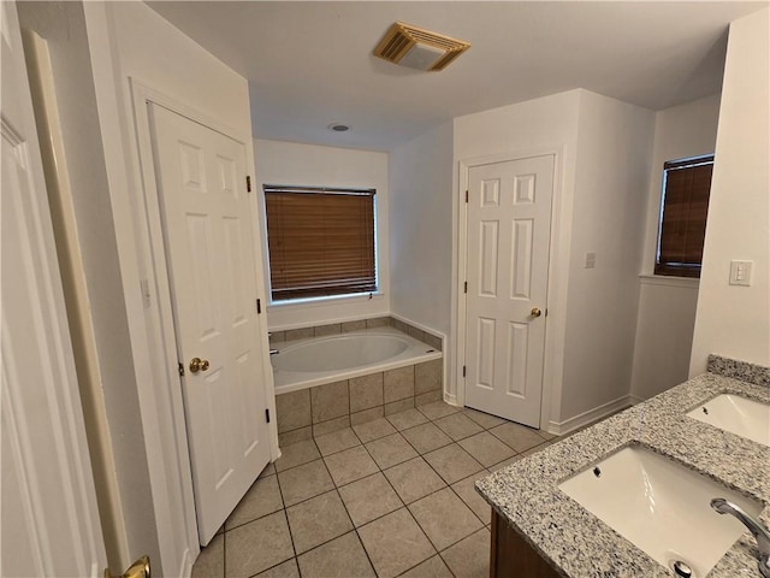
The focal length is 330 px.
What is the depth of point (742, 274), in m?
1.399
